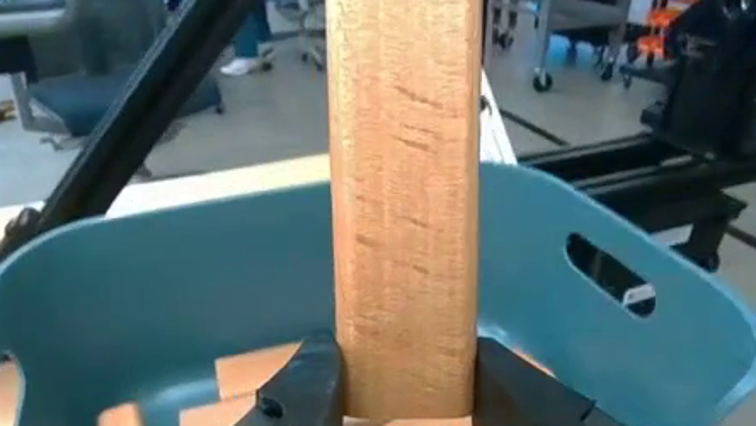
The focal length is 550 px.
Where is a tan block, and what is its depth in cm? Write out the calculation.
Location: (402, 181)
Opposite edges: (331, 189), (479, 189)
Apparent size = 479 - 331 = 148 px
Physical size ≈ 2.4 cm
Depth = focal length * physical size / apparent size = 550 * 2.4 / 148 = 8.9 cm
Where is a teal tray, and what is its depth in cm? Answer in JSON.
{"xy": [661, 328], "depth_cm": 17.5}
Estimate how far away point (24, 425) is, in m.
0.167
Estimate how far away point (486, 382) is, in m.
0.092
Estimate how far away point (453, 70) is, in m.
0.084
